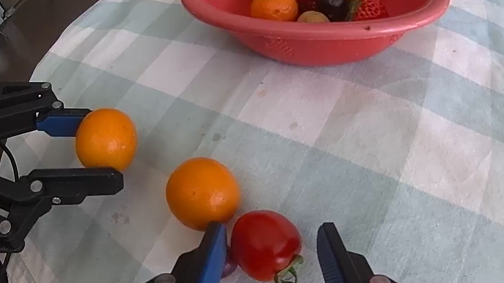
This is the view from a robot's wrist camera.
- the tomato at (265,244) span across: 3 centimeters
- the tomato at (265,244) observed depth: 11 centimeters
